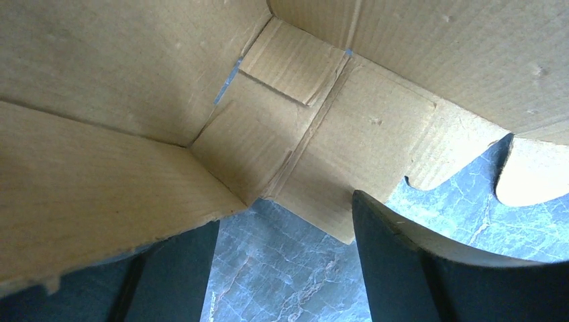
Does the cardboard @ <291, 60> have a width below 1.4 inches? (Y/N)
N
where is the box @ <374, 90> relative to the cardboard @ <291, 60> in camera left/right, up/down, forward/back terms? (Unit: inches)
right: 1.7; down: 0.7; back: 0.2
